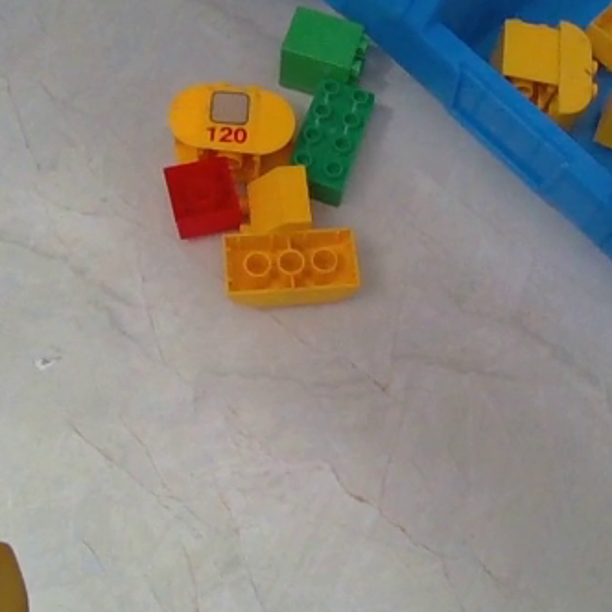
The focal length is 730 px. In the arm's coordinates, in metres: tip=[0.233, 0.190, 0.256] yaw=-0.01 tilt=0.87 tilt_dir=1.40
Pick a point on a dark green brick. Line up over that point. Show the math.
Dark green brick: at (336, 118)
Going straight down, the gripper lands at: (280, 604)
Offset right in the image: about 0.019 m
Offset up in the image: about 0.240 m
Image right, in the arm's axes = (cos(yaw), sin(yaw)) = (cos(-0.01), sin(-0.01)) = (1.000, -0.010)
Image up, in the arm's axes = (-sin(yaw), cos(yaw)) = (0.010, 1.000)
Move = offset right * image right + offset up * image up = 0.019 * (1.000, -0.010) + 0.240 * (0.010, 1.000) = (0.021, 0.240) m
New position = tip + move = (0.233, 0.190) + (0.021, 0.240) = (0.254, 0.430) m
Length of the move = sqrt(0.021^2 + 0.240^2) = 0.241 m
Lined up before moving (within 0.02 m)? 0.241 >= 0.02, so no
